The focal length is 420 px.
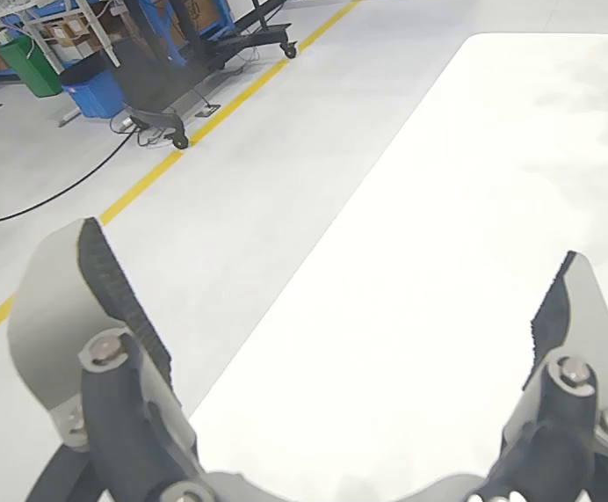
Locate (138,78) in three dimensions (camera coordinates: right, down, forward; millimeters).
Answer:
(-848, -881, 2184)

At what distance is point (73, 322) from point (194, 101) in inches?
104.25

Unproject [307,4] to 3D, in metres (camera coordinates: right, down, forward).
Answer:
(0.025, -1.974, 3.283)

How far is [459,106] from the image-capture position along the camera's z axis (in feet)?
1.760

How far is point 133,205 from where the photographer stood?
1.882 metres

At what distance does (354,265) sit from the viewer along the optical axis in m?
0.401

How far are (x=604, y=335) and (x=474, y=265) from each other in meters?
0.282

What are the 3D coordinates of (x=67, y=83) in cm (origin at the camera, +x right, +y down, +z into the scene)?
(-149.6, -105.4, 271.1)

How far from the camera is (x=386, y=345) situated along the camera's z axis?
334mm

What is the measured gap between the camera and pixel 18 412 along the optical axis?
1256 mm

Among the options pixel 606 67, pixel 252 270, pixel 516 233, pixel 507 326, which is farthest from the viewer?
pixel 252 270

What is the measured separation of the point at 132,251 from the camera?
163.9cm

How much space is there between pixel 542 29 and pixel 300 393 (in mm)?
2275

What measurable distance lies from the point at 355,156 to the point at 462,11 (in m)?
1.433

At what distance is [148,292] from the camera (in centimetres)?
144.2

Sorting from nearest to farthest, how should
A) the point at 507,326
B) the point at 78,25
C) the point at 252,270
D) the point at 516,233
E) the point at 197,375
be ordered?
the point at 507,326, the point at 516,233, the point at 197,375, the point at 252,270, the point at 78,25

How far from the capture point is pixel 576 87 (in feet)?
1.628

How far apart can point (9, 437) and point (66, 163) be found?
1681 millimetres

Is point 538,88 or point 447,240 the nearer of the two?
point 447,240

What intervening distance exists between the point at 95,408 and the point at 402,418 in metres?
0.254

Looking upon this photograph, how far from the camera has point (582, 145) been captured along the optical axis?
423mm

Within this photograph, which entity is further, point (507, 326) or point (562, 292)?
point (507, 326)

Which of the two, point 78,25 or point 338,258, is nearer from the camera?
point 338,258
